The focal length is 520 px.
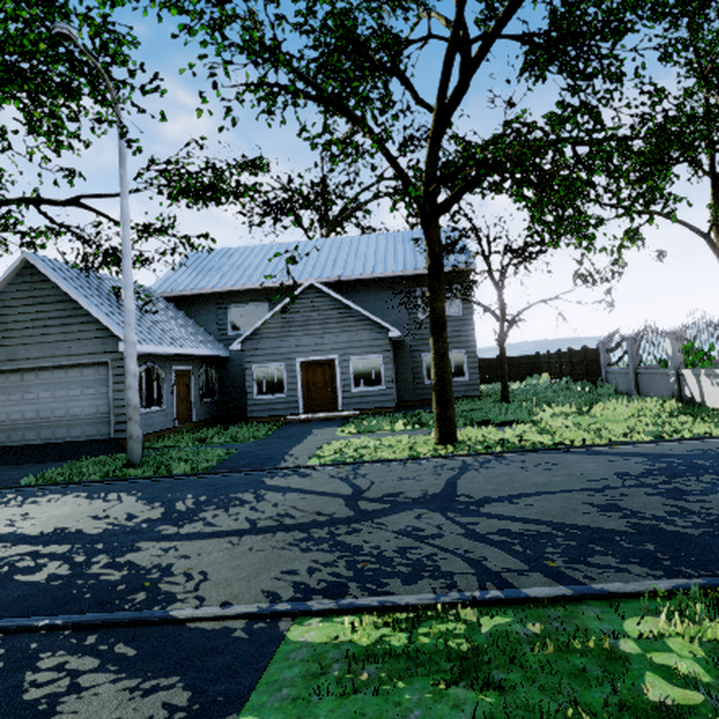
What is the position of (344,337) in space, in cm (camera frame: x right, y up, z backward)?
(-57, 94, -2132)

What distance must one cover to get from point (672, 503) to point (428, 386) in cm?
1730

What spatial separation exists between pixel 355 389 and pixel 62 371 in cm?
1018

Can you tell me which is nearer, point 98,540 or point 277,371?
point 98,540

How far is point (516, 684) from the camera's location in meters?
3.17

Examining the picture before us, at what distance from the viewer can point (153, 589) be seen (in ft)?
18.2

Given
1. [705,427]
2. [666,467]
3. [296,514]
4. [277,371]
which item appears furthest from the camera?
[277,371]

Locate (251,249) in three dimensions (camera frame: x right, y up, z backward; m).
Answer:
(-5.97, 6.20, -29.17)

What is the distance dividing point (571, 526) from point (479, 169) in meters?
7.22

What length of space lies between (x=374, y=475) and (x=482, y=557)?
4761 mm

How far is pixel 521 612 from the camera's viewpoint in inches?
167

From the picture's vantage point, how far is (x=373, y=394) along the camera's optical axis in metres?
21.1

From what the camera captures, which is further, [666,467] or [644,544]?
[666,467]

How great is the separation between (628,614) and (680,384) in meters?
15.1

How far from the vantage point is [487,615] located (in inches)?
167

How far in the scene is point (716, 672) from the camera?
10.3 ft

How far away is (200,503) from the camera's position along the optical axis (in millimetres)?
9150

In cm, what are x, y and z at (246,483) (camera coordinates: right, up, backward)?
(-217, -240, -1050)

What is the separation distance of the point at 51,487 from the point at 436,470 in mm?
8737

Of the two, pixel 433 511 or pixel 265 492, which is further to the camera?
pixel 265 492

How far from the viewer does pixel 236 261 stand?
90.9ft

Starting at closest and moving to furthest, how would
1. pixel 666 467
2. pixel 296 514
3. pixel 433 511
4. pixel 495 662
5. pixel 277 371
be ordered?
pixel 495 662 → pixel 433 511 → pixel 296 514 → pixel 666 467 → pixel 277 371

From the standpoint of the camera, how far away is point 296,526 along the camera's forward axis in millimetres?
7243
